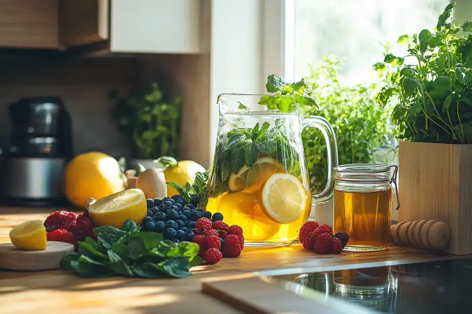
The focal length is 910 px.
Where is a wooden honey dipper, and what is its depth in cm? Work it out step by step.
Location: (421, 234)
Edge pixels: (391, 232), (448, 235)
Span in the image = sqrt((448 - 391)**2 + (235 - 232)**2) = 57 px
Real span ~ 7.2 cm
Distance = focal length * real span / span in the image = 910 * 7.2 / 57 = 114.9 cm
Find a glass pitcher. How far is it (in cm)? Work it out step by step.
Location: (264, 167)
Edge pixels: (260, 95), (269, 245)
Span in the image = sqrt((269 - 260)**2 + (245 - 95)**2) = 150 px
Real span ~ 18.9 cm
Distance = focal length * real span / span in the image = 910 * 18.9 / 150 = 114.7 cm
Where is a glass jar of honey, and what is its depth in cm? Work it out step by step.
Location: (365, 204)
Edge pixels: (364, 163), (365, 251)
Span in the image = sqrt((365 - 364)**2 + (251 - 163)**2) = 88 px
Real span ~ 10.8 cm
Distance = focal length * real span / span in the image = 910 * 10.8 / 88 = 111.7 cm
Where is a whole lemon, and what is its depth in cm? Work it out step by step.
Location: (92, 177)
Edge pixels: (64, 188), (118, 166)
Span in the image = sqrt((118 - 64)**2 + (188 - 166)**2) = 58 px
Real span ~ 9.8 cm
Distance = focal length * real span / span in the image = 910 * 9.8 / 58 = 153.8 cm
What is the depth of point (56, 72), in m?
1.948
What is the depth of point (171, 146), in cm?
170.6
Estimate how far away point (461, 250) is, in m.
1.117
